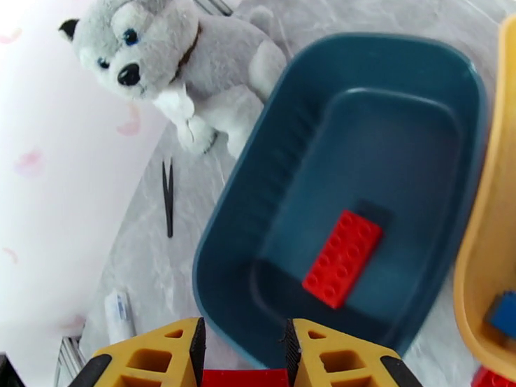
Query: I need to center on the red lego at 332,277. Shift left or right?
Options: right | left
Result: right
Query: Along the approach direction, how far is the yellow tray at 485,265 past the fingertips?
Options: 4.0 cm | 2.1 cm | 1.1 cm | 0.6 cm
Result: 4.0 cm
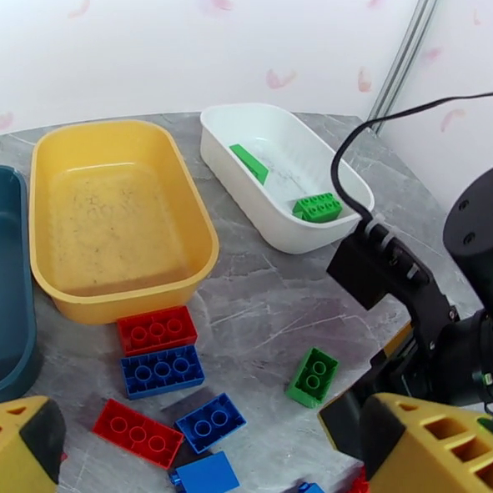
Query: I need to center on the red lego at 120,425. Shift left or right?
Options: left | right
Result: left
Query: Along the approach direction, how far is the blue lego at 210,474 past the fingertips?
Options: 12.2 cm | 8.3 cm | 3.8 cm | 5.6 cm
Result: 5.6 cm
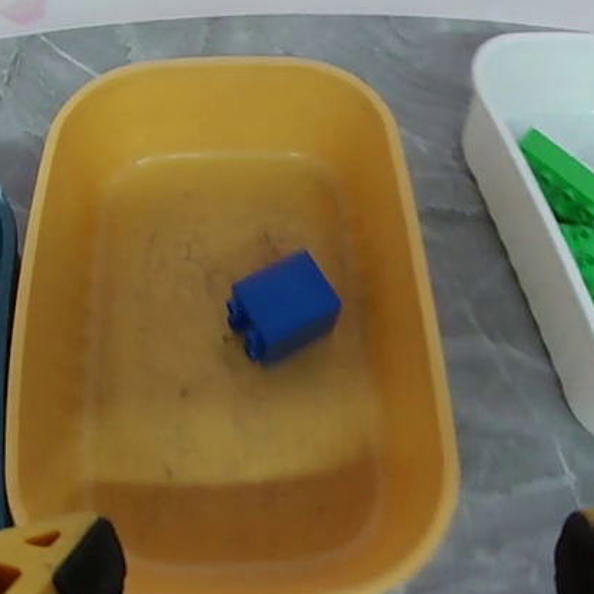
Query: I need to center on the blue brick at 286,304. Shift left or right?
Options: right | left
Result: left
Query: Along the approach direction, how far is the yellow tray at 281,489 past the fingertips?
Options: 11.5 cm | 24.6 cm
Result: 11.5 cm
